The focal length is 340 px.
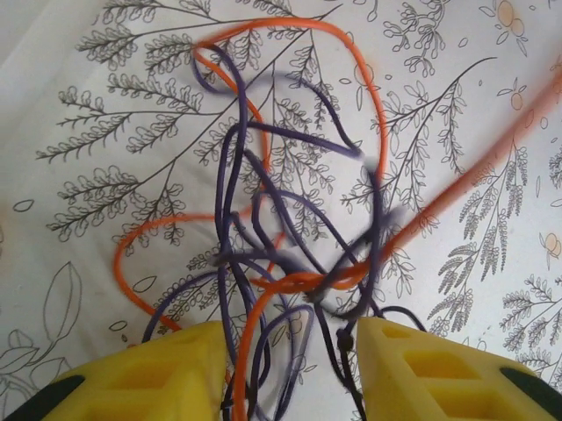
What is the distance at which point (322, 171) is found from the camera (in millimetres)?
122

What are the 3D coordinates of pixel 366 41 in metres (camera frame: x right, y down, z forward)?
(0.032, -0.066, 0.131)

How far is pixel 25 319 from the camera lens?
0.087 metres

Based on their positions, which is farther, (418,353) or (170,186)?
(170,186)

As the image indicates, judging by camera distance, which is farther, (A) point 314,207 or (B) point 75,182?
(A) point 314,207

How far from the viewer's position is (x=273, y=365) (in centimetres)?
11.3

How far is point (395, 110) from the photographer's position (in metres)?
0.136

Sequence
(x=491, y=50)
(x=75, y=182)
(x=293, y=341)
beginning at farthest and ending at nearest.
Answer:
(x=491, y=50) > (x=293, y=341) > (x=75, y=182)

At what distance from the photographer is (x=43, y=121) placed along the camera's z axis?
90 mm

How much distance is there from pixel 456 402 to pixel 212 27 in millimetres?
117

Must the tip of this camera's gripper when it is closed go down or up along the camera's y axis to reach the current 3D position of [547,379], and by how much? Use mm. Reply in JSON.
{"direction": "down", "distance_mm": 50}

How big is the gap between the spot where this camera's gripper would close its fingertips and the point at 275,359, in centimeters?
2.5

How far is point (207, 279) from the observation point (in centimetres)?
10.5

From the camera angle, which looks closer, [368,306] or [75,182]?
[75,182]

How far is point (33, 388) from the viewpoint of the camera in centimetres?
8.8

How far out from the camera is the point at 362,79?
0.130 metres

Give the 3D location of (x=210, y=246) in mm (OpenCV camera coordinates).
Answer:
(-23, 11, 106)

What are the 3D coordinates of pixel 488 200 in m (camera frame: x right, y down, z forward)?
(0.094, -0.005, 0.155)

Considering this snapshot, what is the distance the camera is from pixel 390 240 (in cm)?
13.3

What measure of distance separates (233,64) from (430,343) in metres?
0.098

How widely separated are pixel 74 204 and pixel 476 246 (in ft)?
0.510

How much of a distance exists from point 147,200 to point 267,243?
1.56 inches

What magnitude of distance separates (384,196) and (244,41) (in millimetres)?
75

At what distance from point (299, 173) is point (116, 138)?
0.189 feet

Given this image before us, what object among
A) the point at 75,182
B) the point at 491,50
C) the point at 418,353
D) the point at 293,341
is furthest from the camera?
the point at 491,50

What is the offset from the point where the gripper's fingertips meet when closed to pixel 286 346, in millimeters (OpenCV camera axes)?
(-1, 11, 21)

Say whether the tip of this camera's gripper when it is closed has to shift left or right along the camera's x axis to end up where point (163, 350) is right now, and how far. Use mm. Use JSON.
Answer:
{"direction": "left", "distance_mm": 28}
